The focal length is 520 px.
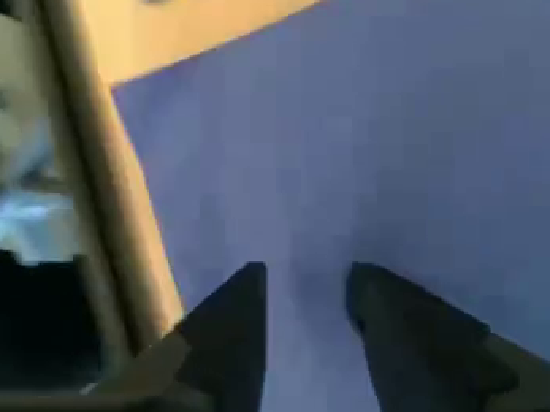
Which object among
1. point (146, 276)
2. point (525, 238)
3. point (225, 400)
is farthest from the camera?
point (146, 276)

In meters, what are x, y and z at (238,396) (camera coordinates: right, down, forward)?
(-0.005, 0.024, 0.064)

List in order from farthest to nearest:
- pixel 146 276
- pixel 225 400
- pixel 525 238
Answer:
1. pixel 146 276
2. pixel 525 238
3. pixel 225 400

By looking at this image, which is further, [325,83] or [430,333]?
[325,83]

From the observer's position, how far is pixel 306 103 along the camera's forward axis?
0.342ft

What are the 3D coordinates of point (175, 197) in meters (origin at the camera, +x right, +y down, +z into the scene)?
(-0.023, -0.002, 0.119)

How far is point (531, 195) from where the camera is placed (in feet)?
0.298

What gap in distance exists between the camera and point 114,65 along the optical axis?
121 millimetres

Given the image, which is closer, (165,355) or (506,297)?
(165,355)

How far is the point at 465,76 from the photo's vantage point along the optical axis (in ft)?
0.303

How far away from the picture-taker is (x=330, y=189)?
10.4cm

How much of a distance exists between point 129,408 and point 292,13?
8.7cm

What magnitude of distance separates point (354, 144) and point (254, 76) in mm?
26

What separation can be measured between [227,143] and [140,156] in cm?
2.4

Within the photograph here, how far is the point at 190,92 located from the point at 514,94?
2.59 inches

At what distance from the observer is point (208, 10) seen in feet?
0.360

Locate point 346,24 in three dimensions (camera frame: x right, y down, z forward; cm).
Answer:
(1.4, -3.5, 9.9)

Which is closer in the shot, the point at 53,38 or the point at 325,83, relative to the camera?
the point at 325,83

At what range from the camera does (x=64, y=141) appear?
0.129 meters

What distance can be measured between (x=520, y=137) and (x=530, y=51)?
15 mm

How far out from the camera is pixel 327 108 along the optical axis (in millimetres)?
103

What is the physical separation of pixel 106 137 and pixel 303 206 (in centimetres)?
5.3

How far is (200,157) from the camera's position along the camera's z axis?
115 millimetres
